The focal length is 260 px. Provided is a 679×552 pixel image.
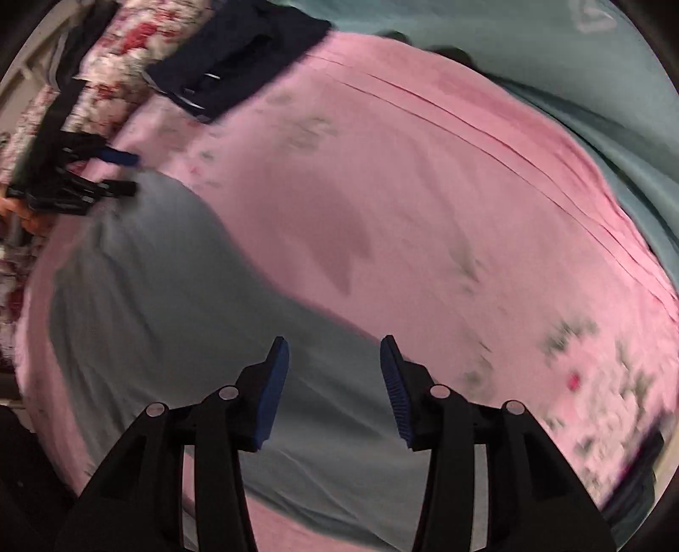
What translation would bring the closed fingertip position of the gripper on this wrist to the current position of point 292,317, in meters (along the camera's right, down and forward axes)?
(-0.029, -0.010, 0.032)

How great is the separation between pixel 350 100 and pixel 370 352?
21.6cm

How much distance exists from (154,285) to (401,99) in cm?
27.2

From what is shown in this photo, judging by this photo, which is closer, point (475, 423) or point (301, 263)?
point (475, 423)

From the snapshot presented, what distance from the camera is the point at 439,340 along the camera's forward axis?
0.148m

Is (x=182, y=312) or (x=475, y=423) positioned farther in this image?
(x=182, y=312)

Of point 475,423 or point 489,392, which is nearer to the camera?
point 475,423

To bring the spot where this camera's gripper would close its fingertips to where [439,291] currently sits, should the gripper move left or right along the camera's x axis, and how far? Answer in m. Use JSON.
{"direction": "right", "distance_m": 0.064}

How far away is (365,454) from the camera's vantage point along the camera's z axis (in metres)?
0.133

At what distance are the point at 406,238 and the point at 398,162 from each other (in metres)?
0.064

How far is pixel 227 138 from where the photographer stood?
21.3 centimetres

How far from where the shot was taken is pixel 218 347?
161 mm

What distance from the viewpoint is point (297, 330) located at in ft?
0.522

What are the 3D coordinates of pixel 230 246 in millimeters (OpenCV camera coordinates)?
(-78, -22, 180)

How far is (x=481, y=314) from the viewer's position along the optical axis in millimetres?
147

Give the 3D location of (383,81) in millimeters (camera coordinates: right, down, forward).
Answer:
(46, -192, 199)

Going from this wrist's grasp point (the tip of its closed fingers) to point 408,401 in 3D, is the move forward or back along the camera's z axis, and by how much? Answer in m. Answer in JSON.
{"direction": "back", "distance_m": 0.057}

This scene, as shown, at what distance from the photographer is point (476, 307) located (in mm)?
149

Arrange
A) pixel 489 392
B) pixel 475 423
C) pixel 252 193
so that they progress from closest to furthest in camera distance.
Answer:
1. pixel 475 423
2. pixel 489 392
3. pixel 252 193

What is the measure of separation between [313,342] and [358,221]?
85 mm

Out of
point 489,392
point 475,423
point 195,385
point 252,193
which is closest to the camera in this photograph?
point 475,423

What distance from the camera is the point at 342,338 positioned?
0.509 feet

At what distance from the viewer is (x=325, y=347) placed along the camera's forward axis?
0.507 ft

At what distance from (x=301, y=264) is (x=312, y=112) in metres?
0.148

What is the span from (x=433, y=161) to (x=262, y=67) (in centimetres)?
21.5

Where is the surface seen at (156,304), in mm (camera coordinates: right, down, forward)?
(-148, 23, 175)

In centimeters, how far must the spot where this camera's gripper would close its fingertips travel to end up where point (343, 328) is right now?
2.8
